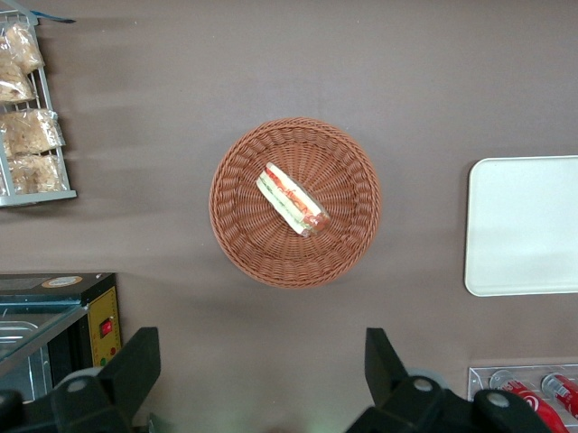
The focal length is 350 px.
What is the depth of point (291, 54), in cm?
58.4
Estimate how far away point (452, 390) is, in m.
0.711
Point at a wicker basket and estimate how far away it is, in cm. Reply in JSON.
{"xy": [351, 172], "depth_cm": 58.5}
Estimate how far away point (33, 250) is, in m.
0.630
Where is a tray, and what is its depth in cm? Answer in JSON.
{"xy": [524, 225], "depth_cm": 63.3}
